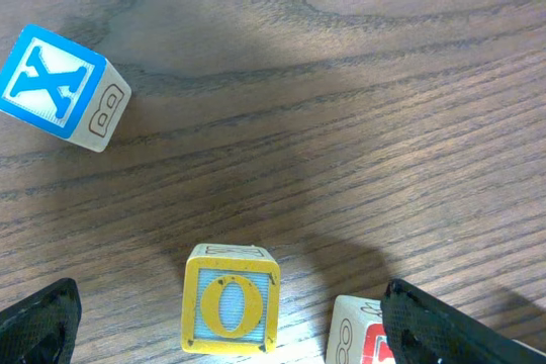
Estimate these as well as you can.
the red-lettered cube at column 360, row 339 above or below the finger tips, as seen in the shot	below
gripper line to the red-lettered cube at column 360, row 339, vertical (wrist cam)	down by 2.3 cm
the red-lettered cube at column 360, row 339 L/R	right
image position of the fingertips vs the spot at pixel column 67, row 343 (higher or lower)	higher
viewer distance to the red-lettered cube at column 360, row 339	11.0 cm
